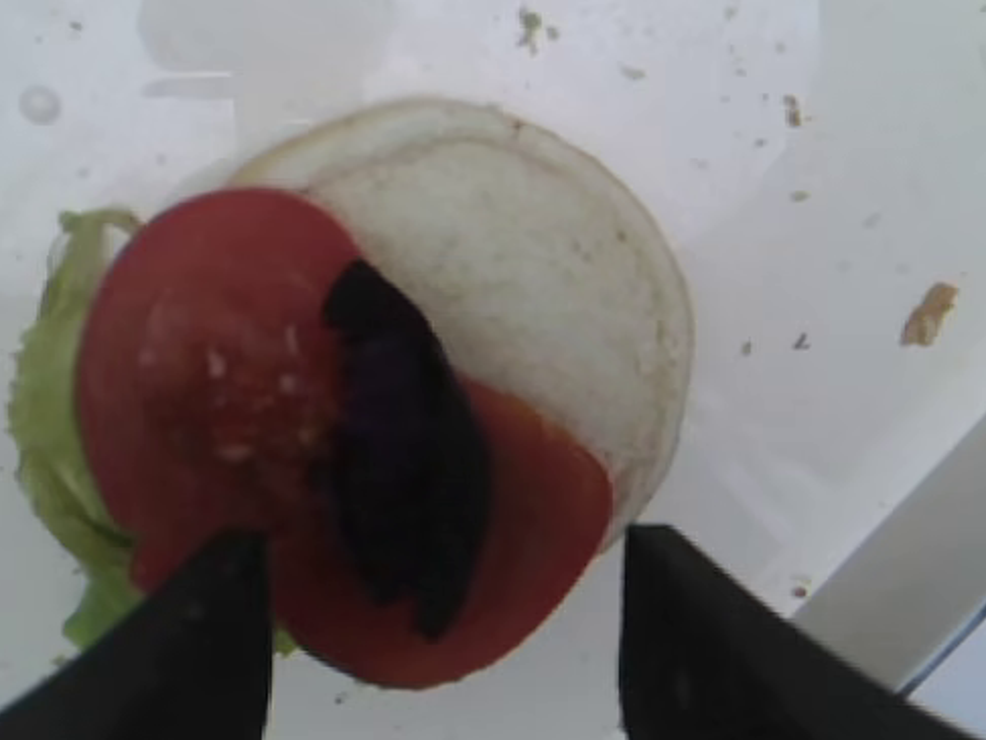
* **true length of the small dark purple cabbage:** 50 millimetres
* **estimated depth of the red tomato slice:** 143 millimetres
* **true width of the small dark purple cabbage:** 25 millimetres
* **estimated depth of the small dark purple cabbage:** 138 millimetres
